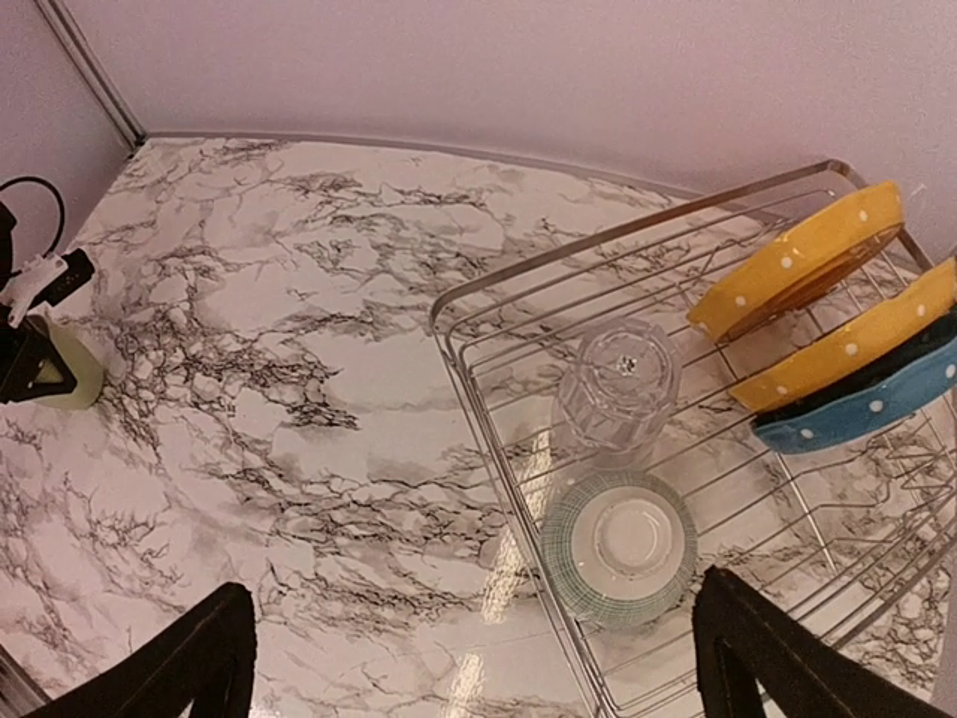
How far across, left or right, is the blue dotted plate at (860,401) from the jaws? Use millimetres. A rough figure will do. 205 millimetres right
what's the forward distance to the blue dotted plate at (860,401) from the fingertips along the gripper's axis
Use millimetres. A rough figure will do. 119 millimetres
i need the depth for the upturned small bowl at (621,546)
Use millimetres. A rough figure will do. 276 millimetres
